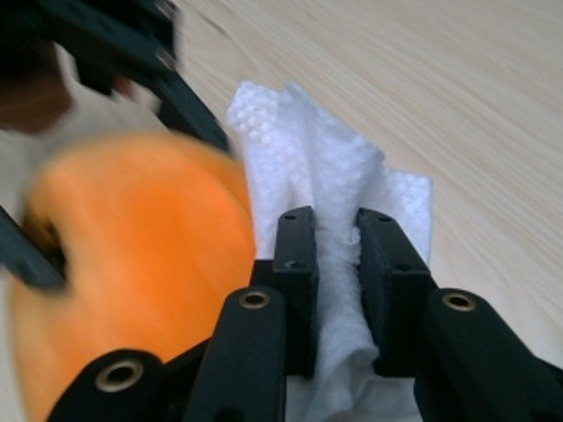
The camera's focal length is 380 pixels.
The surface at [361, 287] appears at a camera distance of 4 inches.
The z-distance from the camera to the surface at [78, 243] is 5 inches.
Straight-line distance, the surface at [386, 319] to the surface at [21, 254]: 4 inches.
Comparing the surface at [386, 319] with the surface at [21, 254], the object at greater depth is the surface at [21, 254].
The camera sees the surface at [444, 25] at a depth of 14 inches.
